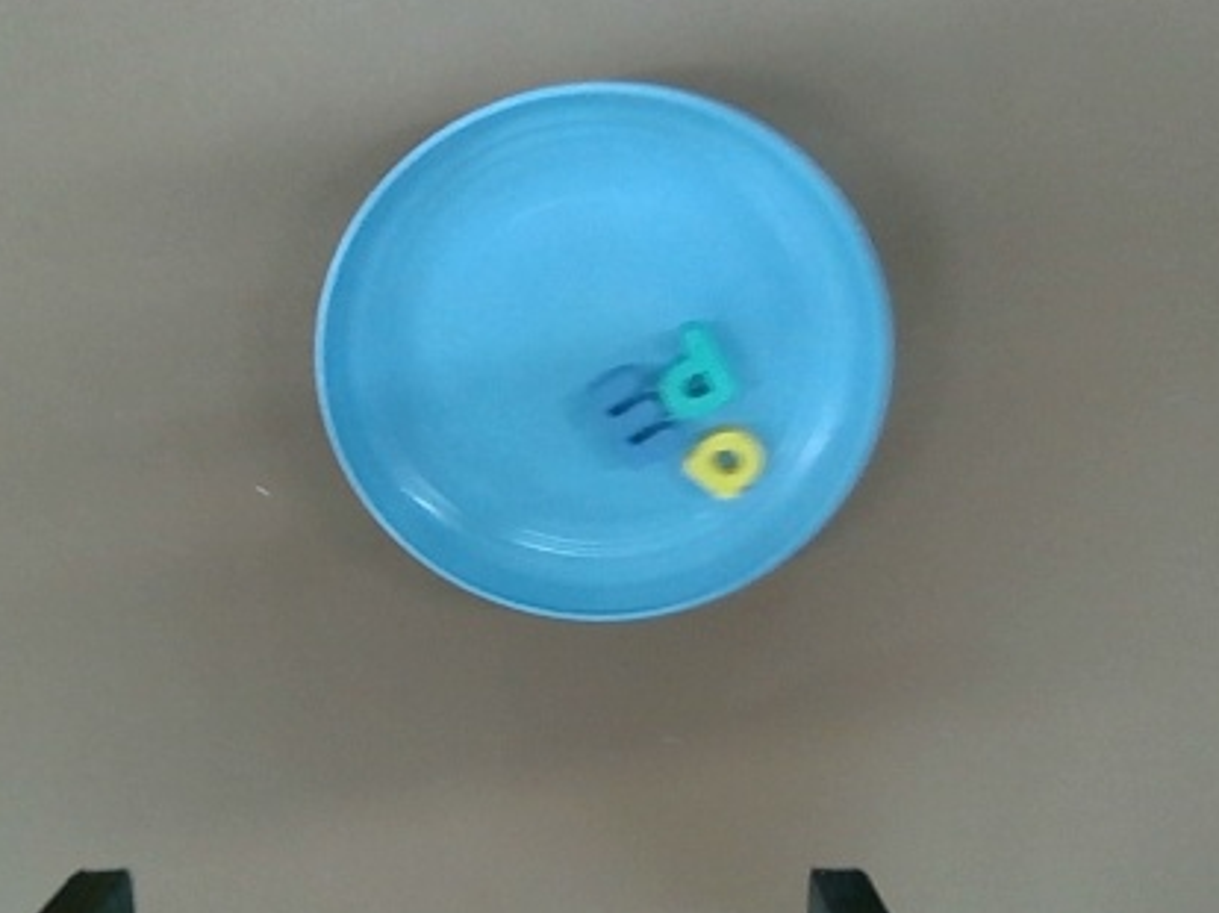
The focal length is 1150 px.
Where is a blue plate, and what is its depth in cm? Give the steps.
Position in the image: (608, 319)
Endpoints: (316, 351), (890, 351)
Apparent size = 890 - 316 = 574 px
Actual size ≈ 19.7 cm
Distance from the camera = focal length · actual size / apparent size = 1150 · 19.7 / 574 = 39.5 cm
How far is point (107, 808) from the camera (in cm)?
51.0
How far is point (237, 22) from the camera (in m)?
0.37
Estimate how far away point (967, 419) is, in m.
0.43
